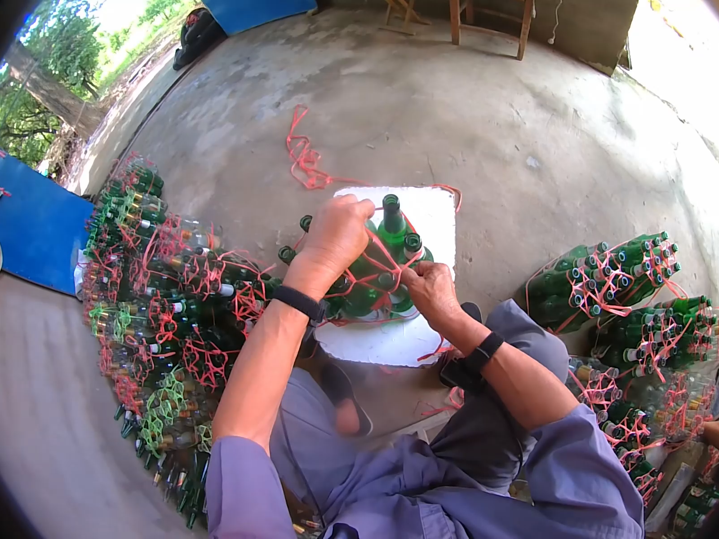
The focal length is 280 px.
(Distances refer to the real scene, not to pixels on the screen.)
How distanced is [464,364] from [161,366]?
110.2 cm

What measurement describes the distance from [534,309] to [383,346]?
48.3 centimetres

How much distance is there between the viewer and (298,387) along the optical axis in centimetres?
49.2

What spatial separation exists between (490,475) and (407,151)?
1050 mm

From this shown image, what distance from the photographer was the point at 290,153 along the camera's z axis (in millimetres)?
1132

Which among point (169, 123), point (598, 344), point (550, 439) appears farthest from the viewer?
point (169, 123)

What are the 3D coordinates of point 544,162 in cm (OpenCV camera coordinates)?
(71.8, -42.1, 84.7)

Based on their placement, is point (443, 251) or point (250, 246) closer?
point (443, 251)

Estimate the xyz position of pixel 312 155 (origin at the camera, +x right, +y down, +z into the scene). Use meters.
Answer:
(-0.203, -0.484, 1.095)

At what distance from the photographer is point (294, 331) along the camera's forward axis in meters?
0.309

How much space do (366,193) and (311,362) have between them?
0.516 metres

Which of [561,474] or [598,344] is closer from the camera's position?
[561,474]

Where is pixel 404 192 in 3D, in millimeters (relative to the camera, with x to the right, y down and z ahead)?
(118, -203, 708)

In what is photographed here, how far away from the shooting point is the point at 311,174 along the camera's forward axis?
1067mm

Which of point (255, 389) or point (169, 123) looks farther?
point (169, 123)

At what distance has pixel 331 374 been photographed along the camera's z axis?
82.6 centimetres

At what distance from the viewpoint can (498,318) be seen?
49.4 cm

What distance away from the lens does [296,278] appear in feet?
1.107

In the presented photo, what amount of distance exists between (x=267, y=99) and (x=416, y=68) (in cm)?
85.3

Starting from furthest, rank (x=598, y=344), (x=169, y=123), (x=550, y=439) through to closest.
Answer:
(x=169, y=123) > (x=598, y=344) > (x=550, y=439)

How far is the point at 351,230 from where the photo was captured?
0.350m

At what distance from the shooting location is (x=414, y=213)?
0.700m

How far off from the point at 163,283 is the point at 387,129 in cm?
115.3
